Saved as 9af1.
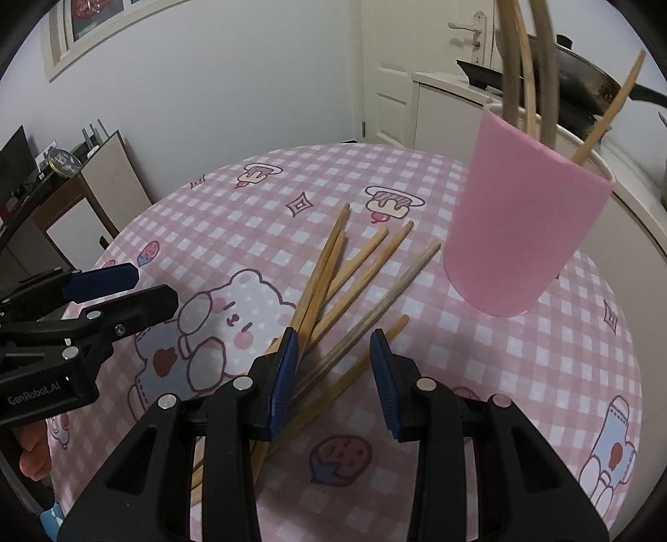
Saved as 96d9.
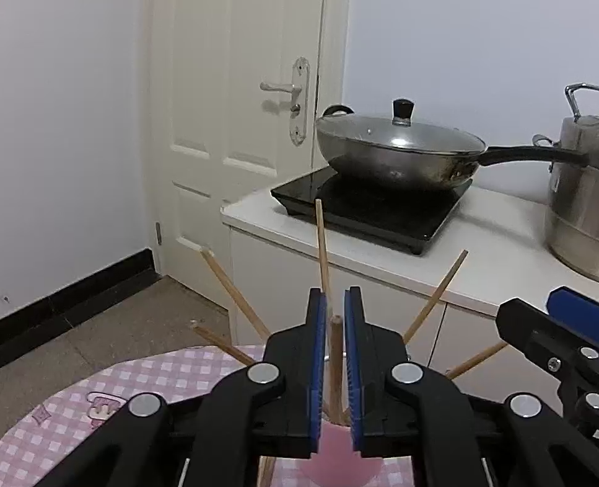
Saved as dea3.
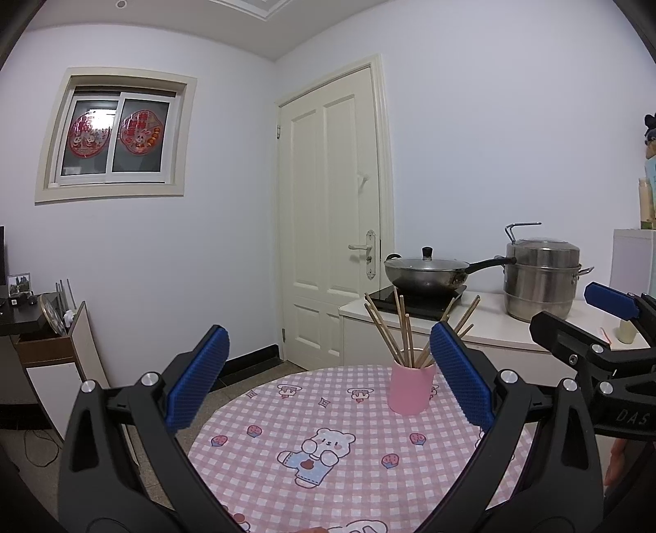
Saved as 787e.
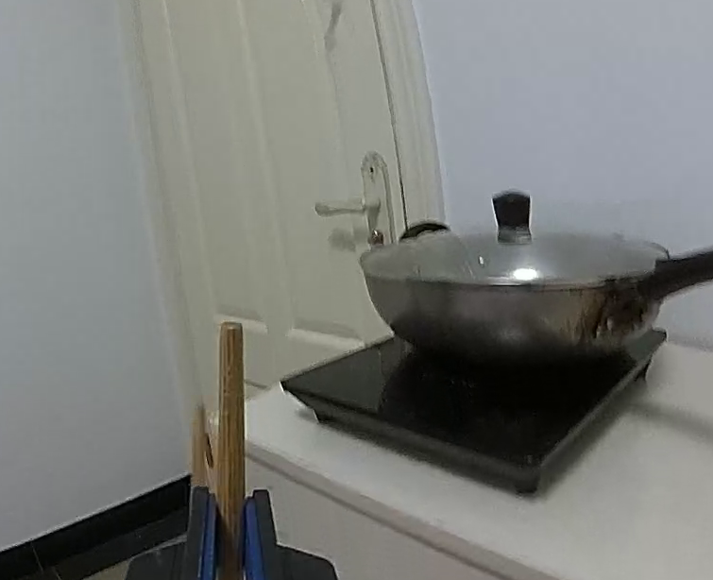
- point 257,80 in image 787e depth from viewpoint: 116.4 cm
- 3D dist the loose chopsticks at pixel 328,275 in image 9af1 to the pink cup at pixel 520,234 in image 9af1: 11.5 cm
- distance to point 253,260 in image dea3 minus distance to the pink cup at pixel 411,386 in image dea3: 139.4 cm
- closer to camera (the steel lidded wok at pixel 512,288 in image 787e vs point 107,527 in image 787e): The steel lidded wok at pixel 512,288 in image 787e
